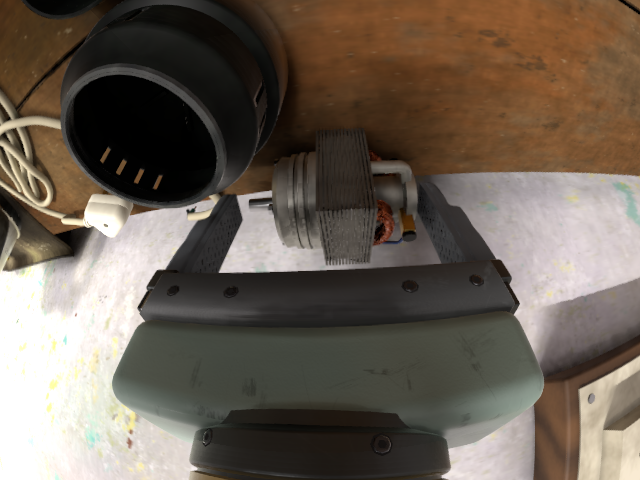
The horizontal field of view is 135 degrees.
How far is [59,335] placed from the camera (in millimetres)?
219

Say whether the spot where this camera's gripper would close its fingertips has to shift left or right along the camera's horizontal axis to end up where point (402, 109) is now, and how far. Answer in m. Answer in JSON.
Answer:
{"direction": "right", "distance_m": 0.040}

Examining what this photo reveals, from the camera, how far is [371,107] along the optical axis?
0.132 metres

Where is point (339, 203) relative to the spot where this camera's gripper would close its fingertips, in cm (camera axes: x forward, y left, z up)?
(-4.3, -0.4, -0.7)

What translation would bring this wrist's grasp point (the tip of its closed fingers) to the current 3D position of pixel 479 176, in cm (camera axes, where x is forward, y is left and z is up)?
(6.5, -15.0, 3.8)

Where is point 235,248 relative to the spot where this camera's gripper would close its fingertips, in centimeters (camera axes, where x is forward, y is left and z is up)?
(7.1, 8.0, -3.1)

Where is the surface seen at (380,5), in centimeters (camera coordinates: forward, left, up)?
(8.3, -2.6, 9.9)

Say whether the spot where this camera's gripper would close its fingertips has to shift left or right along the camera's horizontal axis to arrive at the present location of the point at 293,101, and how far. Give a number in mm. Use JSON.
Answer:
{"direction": "left", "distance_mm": 19}

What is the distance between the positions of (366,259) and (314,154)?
0.224 ft

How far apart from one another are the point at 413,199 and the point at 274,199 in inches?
2.86

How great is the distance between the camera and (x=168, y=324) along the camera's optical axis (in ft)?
0.213

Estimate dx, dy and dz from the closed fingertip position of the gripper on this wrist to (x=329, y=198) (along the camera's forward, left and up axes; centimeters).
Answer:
(-4.1, 0.0, -0.5)

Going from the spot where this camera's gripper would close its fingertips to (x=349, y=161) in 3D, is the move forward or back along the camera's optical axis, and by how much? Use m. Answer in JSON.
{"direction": "back", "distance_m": 0.031}

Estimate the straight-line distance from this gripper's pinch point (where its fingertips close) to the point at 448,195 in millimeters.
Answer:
127

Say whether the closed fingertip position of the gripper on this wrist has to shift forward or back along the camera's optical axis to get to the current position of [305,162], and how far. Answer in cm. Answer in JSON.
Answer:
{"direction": "back", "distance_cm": 2.3}

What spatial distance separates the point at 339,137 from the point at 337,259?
0.072 meters

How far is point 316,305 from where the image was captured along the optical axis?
6.8cm

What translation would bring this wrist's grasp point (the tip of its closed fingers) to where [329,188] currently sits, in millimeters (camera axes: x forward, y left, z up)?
(-38, 0, 0)

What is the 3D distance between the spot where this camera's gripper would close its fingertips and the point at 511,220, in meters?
0.170

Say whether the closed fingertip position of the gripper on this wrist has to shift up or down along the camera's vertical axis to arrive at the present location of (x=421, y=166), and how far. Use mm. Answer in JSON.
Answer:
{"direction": "up", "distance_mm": 26}
